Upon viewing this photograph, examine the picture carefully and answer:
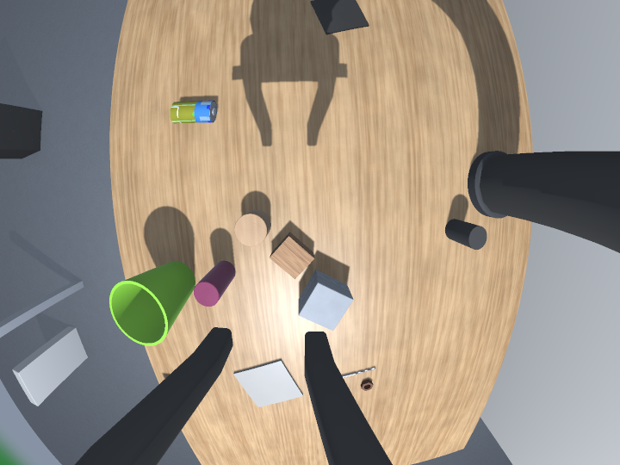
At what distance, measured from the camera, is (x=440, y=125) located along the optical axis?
0.944ft

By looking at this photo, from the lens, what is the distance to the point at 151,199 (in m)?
0.294

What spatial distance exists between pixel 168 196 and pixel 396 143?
0.282 meters

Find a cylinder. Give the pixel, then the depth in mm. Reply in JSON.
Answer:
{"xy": [214, 283], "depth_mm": 246}

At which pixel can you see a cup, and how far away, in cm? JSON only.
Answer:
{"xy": [144, 308], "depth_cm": 25.9}

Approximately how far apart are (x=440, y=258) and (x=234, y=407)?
1.271ft

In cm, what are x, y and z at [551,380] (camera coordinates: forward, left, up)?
(30.6, -46.4, -28.4)

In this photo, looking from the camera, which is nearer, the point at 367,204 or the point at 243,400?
the point at 367,204

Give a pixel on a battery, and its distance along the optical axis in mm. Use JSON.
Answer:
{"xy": [194, 112], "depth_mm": 253}

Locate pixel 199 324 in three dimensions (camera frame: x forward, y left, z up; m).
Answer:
(0.327, 0.150, -0.124)

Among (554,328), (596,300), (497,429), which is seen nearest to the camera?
(596,300)

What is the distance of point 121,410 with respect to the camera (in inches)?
56.49

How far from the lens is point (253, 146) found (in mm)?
288

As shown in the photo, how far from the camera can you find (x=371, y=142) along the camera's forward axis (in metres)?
0.291

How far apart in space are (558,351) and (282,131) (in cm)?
59.6

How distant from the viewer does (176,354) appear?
33.7cm

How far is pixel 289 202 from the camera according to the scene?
0.301 meters

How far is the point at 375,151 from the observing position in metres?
0.293

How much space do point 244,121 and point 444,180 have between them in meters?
0.251

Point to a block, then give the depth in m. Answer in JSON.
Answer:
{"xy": [292, 256], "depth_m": 0.288}

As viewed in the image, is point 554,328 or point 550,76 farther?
point 554,328
